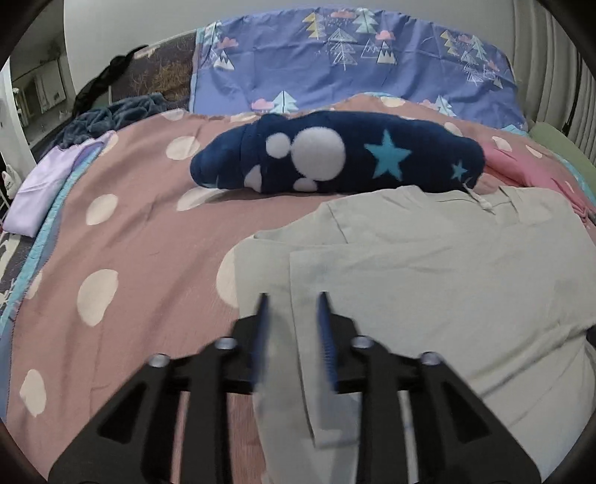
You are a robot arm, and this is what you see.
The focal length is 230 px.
1. How far is the point at (250, 140) from me, looking through this camera?
Depth: 23.8 centimetres.
2. Estimate how far from the lens the point at (152, 112) is.
Somewhere near 58.4 centimetres.
3. Checking: how far is the point at (117, 183) from my camera right now?
It's 30.3 centimetres away.
4. is the point at (138, 251) behind the point at (197, 115) depth-wise
No.
5. Let me know the depth of the point at (275, 62).
Somewhere near 61.1 centimetres.
6. Tell me how far into the scene the point at (379, 299) sits, measured from the camera.
Estimated at 13.0 centimetres.
